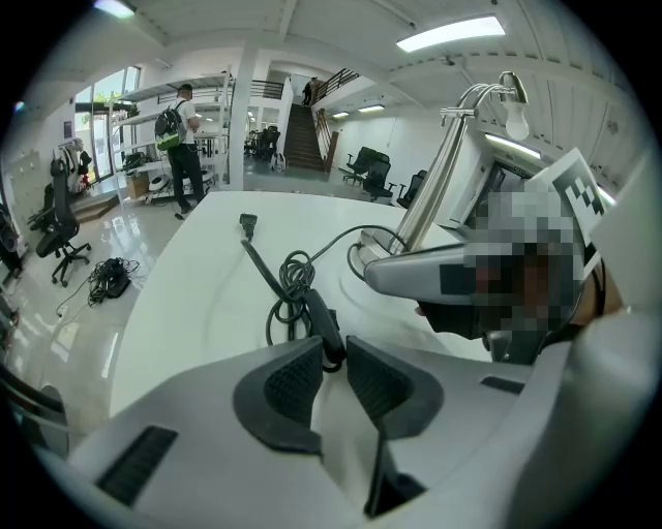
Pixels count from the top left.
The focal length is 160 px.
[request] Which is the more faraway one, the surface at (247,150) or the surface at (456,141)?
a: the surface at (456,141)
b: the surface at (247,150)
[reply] b
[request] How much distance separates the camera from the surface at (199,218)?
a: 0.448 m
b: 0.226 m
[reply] b
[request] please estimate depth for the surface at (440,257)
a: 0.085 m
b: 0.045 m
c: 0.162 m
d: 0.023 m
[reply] a
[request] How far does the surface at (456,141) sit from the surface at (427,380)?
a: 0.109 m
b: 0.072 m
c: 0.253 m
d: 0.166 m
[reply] c
